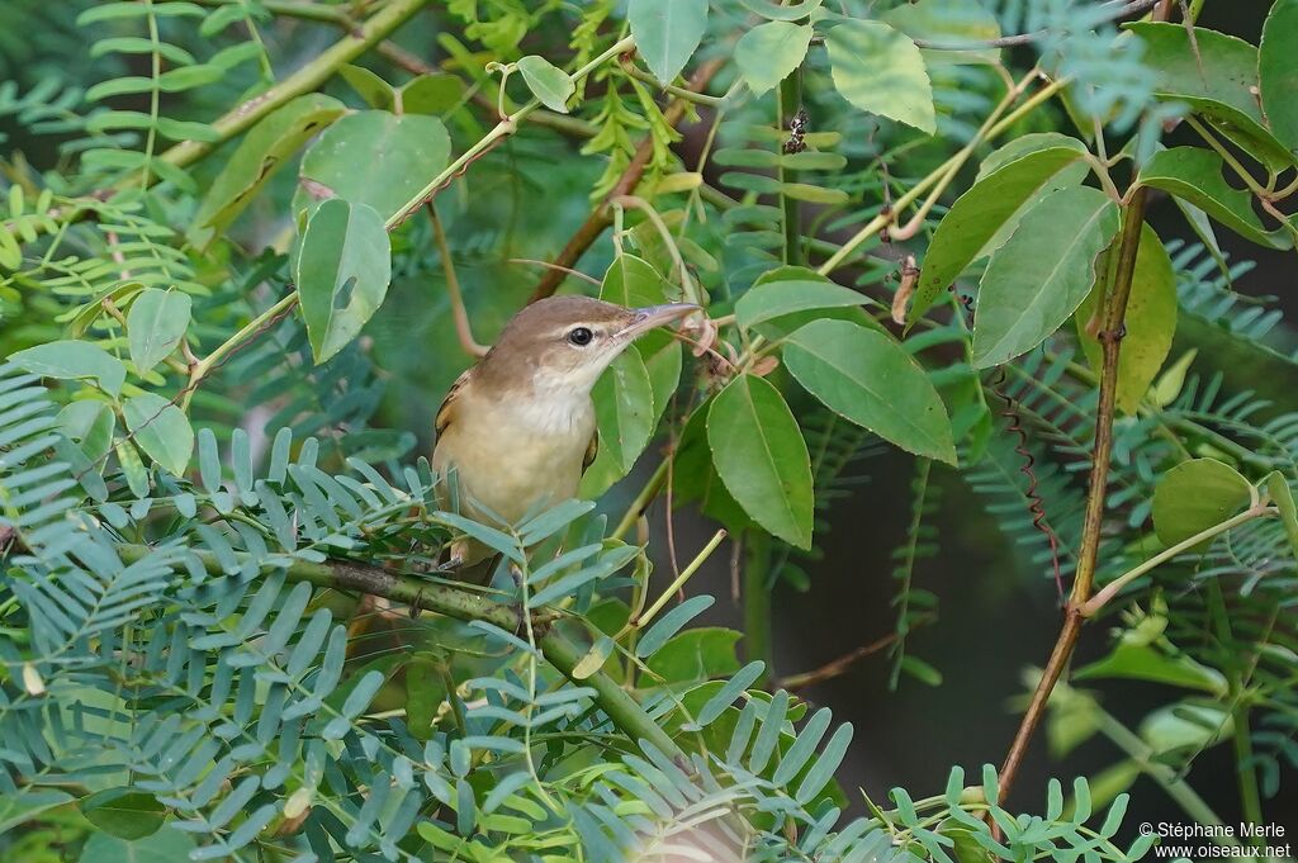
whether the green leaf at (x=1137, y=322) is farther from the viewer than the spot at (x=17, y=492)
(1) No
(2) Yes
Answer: 2
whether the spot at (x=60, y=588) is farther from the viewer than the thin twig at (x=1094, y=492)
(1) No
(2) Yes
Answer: 1
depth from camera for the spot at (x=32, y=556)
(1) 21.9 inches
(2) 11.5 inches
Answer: 2
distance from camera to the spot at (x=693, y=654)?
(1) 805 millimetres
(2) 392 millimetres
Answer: 2
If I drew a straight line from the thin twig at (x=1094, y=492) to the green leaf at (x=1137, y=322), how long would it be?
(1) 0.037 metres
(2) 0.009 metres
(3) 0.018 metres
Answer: 1
